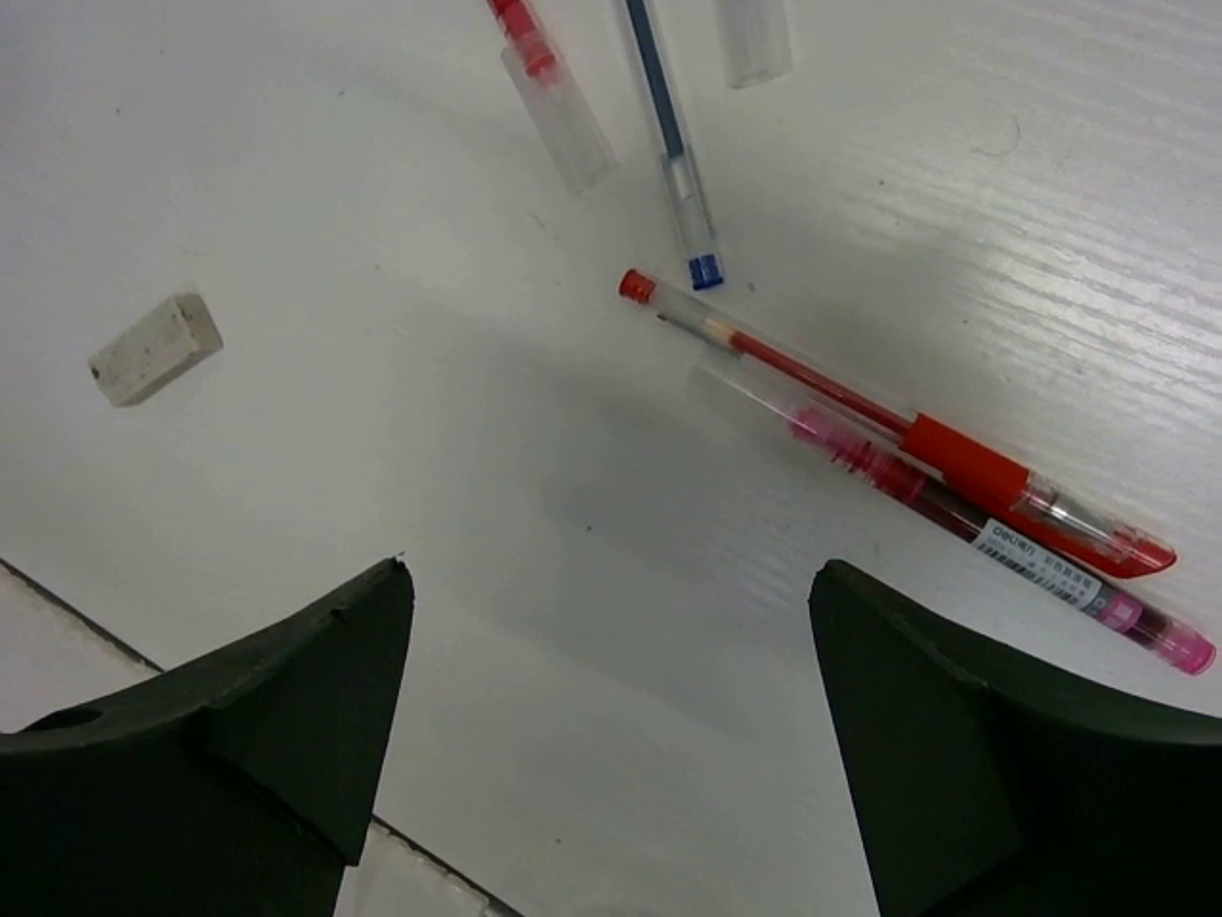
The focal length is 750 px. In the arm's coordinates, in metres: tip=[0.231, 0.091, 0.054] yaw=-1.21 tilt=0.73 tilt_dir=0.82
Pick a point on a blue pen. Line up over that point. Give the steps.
Blue pen: pixel (669, 161)
Spot straight below the gripper: (704, 495)
Gap right in the picture ≈ -0.009 m
Gap up in the picture ≈ 0.089 m
Picture right, in the arm's axes = (cos(yaw), sin(yaw)) = (cos(-1.21), sin(-1.21)) = (0.353, -0.936)
Picture up, in the arm's axes = (-sin(yaw), cos(yaw)) = (0.936, 0.353)
Move = gap right · picture right + gap up · picture up = -0.009 · (0.353, -0.936) + 0.089 · (0.936, 0.353) = (0.080, 0.040) m
Target = tip + move = (0.231, 0.091) + (0.080, 0.040) = (0.311, 0.131) m
Distance to move = √(0.080² + 0.040²) = 0.089 m
Lined up before the move (within 0.02 m)? 0.089 ≥ 0.02, so no
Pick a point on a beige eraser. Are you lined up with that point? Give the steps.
Beige eraser: pixel (159, 348)
Spot straight below the gripper: (704, 495)
Gap right in the picture ≈ -0.193 m
Gap up in the picture ≈ 0.039 m
Picture right, in the arm's axes = (cos(yaw), sin(yaw)) = (cos(-1.21), sin(-1.21)) = (0.353, -0.936)
Picture up, in the arm's axes = (-sin(yaw), cos(yaw)) = (0.936, 0.353)
Move = gap right · picture right + gap up · picture up = -0.193 · (0.353, -0.936) + 0.039 · (0.936, 0.353) = (-0.032, 0.194) m
Target = tip + move = (0.231, 0.091) + (-0.032, 0.194) = (0.199, 0.285) m
Distance to move = √((-0.032)² + 0.194²) = 0.197 m
Lined up (within 0.02 m)? 0.197 ≥ 0.02, so no
